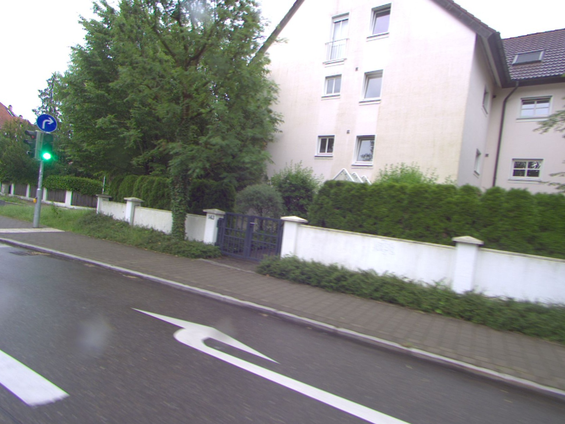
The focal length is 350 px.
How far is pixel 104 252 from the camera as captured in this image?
9006 mm

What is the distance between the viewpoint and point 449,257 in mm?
6911

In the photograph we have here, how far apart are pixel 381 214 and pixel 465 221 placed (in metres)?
1.72

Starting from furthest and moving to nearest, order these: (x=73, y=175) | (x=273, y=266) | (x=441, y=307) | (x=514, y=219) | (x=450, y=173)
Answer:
(x=73, y=175) > (x=450, y=173) > (x=273, y=266) > (x=514, y=219) > (x=441, y=307)

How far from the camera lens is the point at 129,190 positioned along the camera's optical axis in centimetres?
1325

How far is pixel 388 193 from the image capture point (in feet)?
26.3

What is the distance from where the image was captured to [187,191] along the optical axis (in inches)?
400

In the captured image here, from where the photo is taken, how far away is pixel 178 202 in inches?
396

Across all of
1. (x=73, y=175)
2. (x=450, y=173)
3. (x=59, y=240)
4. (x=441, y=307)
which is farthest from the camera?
(x=73, y=175)

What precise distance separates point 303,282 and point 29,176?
124 feet

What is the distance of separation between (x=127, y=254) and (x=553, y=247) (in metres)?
9.32

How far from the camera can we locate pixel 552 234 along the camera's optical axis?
643 cm

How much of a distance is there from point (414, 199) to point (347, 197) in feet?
5.02

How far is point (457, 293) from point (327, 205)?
3.47 meters

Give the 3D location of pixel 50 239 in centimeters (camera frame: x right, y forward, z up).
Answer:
(-658, 999, -76)

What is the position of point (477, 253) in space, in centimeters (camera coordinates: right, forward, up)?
(372, 657, -77)

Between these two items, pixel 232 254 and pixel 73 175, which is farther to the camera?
pixel 73 175

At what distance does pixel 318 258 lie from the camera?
330 inches

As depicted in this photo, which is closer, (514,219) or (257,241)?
(514,219)

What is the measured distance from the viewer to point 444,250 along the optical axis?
6.98 meters

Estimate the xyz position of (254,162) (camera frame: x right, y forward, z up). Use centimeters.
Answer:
(-69, 852, 117)

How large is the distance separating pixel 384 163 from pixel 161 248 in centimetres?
923

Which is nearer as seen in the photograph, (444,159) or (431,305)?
(431,305)
